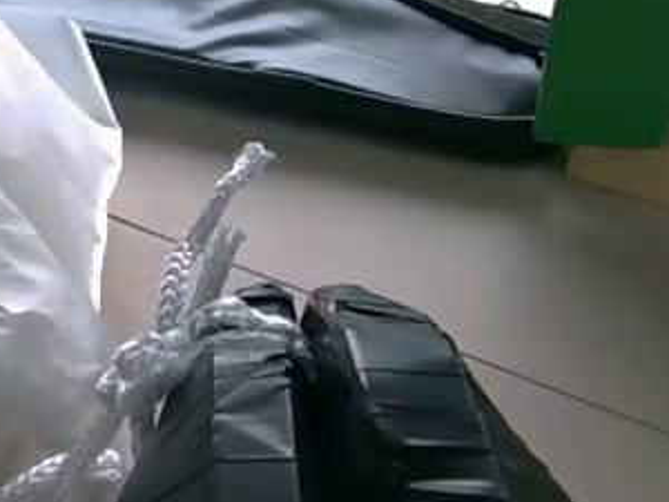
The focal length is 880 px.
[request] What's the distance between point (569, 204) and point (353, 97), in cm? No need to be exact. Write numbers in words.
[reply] Ten centimetres.
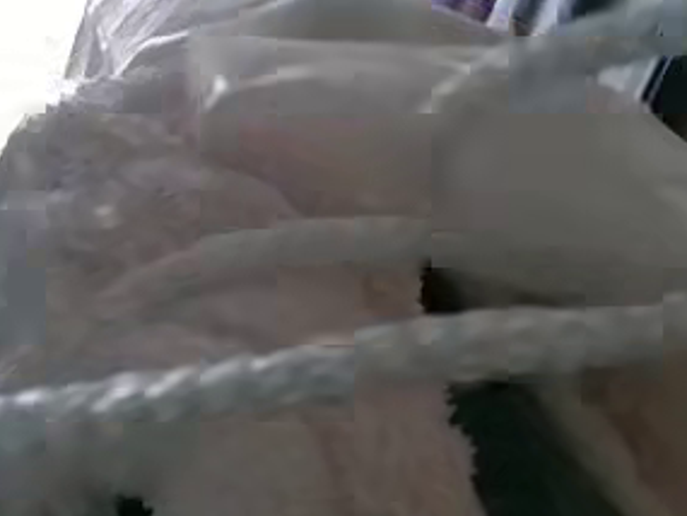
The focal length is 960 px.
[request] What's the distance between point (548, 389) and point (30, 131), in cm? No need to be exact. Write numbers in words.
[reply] Five centimetres.
